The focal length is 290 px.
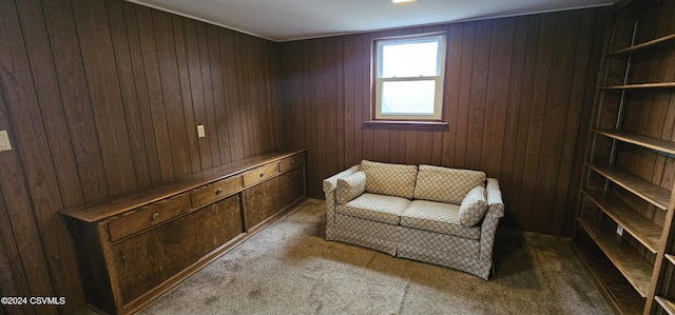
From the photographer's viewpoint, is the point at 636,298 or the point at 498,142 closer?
the point at 636,298

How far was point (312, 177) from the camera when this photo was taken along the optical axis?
13.0 feet

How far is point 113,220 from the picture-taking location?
1800mm

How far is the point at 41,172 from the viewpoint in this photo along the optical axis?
1.78m

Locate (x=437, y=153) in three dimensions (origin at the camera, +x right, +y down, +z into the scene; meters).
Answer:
(1.10, -0.05, 3.20)

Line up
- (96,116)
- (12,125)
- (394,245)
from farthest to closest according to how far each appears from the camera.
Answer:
(394,245)
(96,116)
(12,125)

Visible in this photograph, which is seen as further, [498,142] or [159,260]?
[498,142]

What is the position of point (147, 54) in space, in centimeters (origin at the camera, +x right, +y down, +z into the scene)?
(-150, -81, 229)

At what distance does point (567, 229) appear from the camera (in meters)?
2.84

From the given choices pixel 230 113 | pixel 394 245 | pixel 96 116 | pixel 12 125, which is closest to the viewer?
pixel 12 125

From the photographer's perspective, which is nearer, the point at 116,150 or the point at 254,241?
the point at 116,150

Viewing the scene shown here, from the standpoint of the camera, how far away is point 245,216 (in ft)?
9.54

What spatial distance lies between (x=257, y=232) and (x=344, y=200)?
1.01 meters

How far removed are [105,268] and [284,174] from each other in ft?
6.34

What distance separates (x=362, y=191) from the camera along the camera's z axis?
9.93ft

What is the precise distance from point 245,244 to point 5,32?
2178 millimetres

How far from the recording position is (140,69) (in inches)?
88.7

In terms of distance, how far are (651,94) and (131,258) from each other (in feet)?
12.3

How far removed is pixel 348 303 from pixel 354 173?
1.40 m

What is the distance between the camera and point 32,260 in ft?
5.81

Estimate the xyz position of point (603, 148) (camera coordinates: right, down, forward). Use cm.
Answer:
(225, -8, 245)

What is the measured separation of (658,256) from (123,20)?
12.0 feet

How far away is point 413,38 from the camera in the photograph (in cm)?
313
